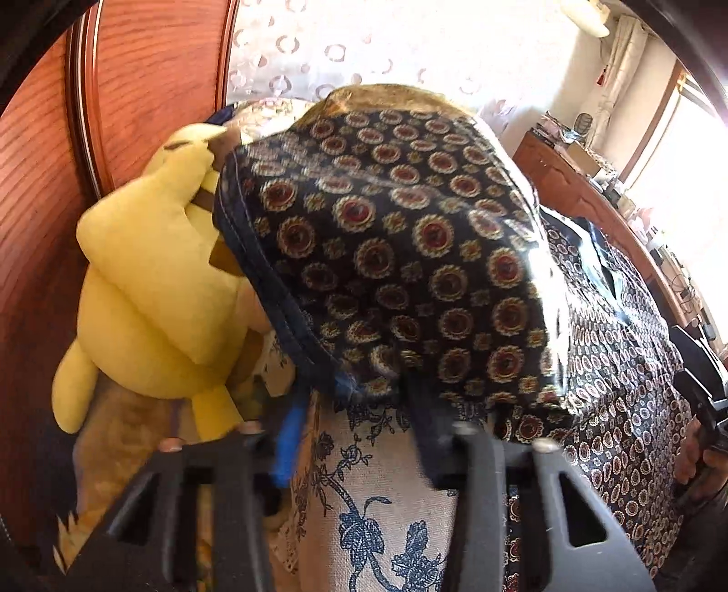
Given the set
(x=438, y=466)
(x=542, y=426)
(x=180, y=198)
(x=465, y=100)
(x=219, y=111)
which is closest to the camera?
(x=438, y=466)

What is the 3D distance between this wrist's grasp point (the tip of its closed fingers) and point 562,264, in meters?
0.233

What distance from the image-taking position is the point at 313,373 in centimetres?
9.2

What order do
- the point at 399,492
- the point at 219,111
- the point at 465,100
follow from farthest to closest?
the point at 465,100 > the point at 219,111 > the point at 399,492

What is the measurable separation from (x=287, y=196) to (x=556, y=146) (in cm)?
222.4

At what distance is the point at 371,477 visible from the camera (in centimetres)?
8.7

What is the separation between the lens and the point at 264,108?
0.837 m

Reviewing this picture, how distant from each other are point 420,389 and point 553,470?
50mm

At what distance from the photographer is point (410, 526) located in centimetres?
7.8

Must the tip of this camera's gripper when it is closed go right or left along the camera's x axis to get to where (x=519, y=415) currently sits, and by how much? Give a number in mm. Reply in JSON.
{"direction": "right", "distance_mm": 79}

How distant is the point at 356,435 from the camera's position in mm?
95

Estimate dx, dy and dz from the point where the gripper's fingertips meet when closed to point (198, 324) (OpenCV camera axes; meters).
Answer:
(-0.121, -0.021, 0.059)

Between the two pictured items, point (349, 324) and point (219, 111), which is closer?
point (349, 324)

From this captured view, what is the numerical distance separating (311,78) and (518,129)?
1.560 metres

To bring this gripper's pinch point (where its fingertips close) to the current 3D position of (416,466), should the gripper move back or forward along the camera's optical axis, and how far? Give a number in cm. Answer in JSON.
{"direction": "back", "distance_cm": 3.8}

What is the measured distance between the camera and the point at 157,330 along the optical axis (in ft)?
0.599

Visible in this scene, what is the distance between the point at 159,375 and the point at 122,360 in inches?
1.53

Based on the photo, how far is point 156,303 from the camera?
171 mm

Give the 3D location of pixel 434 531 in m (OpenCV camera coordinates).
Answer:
(0.029, 0.085, 0.078)

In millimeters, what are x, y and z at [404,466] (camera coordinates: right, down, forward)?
(18, 60, 92)

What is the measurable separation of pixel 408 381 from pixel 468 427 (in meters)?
0.026

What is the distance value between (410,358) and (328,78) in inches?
77.18

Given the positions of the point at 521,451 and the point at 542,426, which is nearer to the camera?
the point at 521,451

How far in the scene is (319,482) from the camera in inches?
3.27

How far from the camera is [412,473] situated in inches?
3.57

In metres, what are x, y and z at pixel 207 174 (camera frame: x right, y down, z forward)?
(-0.169, -0.150, 0.261)

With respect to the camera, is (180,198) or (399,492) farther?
(180,198)
